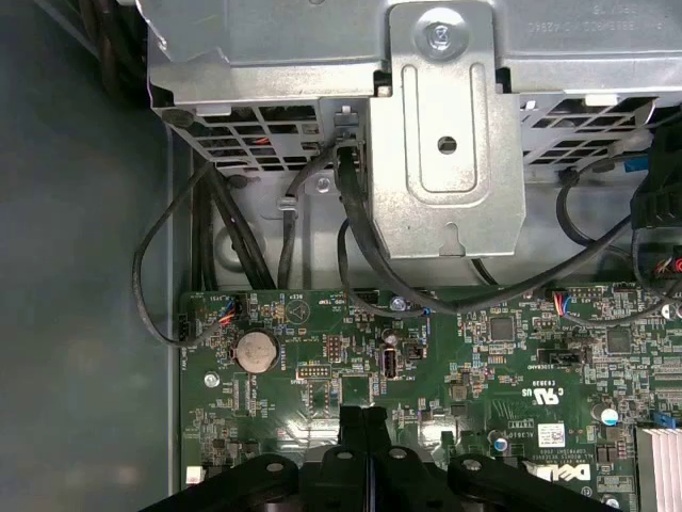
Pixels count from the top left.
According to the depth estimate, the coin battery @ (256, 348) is 8.1 inches from the camera.
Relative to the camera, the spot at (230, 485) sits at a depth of 3.8 inches.
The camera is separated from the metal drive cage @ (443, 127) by 5.3 inches.
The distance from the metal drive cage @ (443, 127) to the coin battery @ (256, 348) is 5.3 inches.
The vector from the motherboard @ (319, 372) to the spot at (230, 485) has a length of 4.6 inches.
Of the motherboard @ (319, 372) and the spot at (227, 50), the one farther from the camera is the motherboard @ (319, 372).
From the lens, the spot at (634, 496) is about 8.0 inches away.
